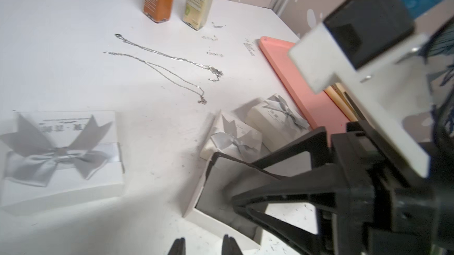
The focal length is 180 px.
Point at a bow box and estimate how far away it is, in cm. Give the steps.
Pixel: (62, 164)
Endpoints: (61, 112), (62, 206)
Size in the image = √((62 - 61)² + (206 - 112)²) = 94 px
Real size ≈ 7.6 cm
Depth = focal length × real size / size in the image = 180 × 7.6 / 94 = 14.6 cm
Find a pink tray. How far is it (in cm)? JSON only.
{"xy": [304, 98], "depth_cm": 38.9}
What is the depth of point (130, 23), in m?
0.316
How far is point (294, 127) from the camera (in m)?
0.260
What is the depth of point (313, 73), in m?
0.095
